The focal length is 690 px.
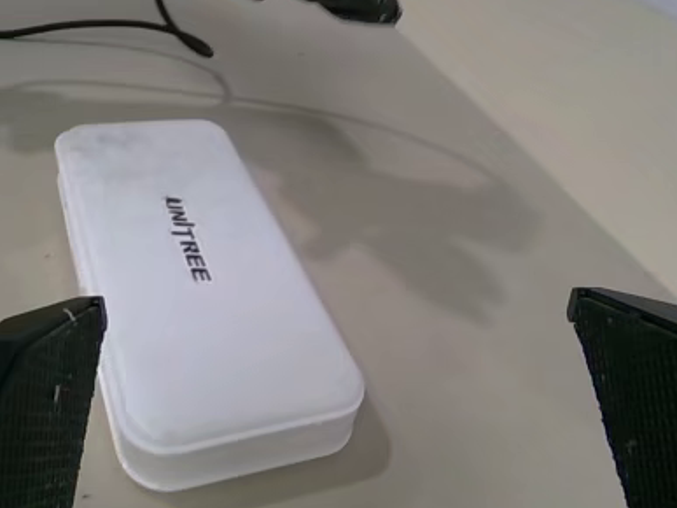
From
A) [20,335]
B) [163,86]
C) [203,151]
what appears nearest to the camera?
[20,335]

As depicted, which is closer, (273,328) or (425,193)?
(273,328)

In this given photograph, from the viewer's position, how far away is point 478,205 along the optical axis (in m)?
0.413

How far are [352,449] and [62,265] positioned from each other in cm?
15.9

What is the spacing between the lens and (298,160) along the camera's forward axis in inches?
16.14

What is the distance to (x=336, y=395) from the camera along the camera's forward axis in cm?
24.0

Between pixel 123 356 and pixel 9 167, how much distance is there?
0.178 m

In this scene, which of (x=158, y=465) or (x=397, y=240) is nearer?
(x=158, y=465)

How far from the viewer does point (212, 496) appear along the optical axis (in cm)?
23.1

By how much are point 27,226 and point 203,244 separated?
99 mm

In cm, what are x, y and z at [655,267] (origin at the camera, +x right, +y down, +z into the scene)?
(18.0, 0.8, 40.4)

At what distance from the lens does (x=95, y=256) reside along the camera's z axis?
10.80 inches

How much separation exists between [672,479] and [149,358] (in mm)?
190

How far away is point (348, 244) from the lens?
14.14 inches

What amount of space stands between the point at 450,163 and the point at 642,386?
0.369 metres

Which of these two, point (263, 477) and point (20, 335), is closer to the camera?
point (20, 335)

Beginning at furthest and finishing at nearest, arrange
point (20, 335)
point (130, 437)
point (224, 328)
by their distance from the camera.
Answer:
point (224, 328)
point (130, 437)
point (20, 335)

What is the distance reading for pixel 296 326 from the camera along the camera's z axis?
0.876 ft

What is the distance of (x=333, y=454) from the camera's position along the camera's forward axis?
25.7 cm

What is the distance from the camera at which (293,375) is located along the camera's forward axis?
0.244m

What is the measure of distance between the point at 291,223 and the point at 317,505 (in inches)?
6.51

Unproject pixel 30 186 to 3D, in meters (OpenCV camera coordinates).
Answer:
(-0.162, -0.036, 0.349)

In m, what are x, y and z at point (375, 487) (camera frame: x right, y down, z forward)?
(0.013, 0.085, 0.248)
